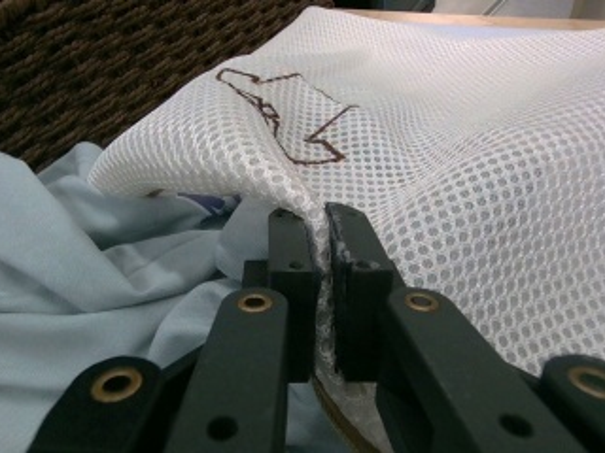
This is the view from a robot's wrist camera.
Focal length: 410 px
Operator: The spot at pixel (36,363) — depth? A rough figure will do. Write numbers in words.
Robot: five inches
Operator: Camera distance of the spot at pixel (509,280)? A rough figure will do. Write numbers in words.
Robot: five inches
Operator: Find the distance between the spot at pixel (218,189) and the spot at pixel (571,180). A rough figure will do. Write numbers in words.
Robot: four inches
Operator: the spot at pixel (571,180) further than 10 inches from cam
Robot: no
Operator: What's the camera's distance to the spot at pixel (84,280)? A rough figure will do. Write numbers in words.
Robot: five inches
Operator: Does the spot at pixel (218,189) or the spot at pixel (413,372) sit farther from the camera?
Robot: the spot at pixel (218,189)
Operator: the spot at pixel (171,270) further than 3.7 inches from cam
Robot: yes
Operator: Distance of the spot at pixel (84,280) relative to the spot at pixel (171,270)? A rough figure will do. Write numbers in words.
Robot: one inch
